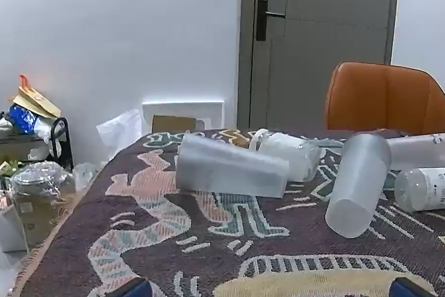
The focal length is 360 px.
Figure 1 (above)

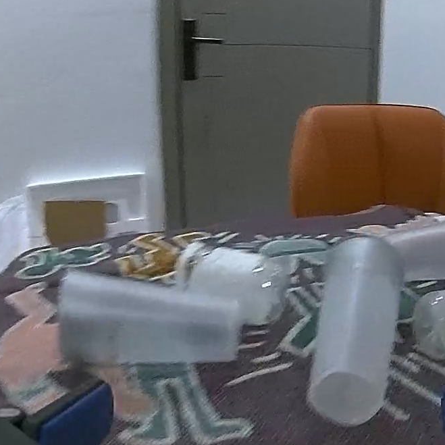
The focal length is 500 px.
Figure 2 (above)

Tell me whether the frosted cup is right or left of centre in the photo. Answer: left
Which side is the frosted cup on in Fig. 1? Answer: right
